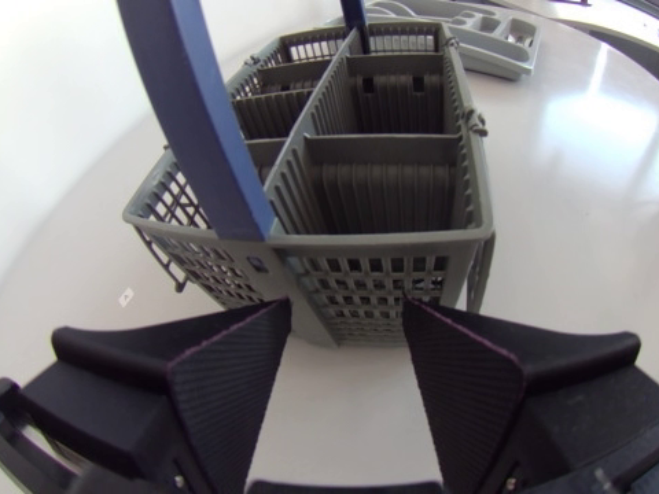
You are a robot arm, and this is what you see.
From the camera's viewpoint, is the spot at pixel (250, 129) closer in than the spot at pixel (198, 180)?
no
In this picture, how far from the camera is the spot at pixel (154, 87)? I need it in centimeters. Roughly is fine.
7cm
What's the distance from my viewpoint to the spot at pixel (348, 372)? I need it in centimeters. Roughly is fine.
18cm
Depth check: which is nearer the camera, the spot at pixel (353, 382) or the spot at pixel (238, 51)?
the spot at pixel (353, 382)
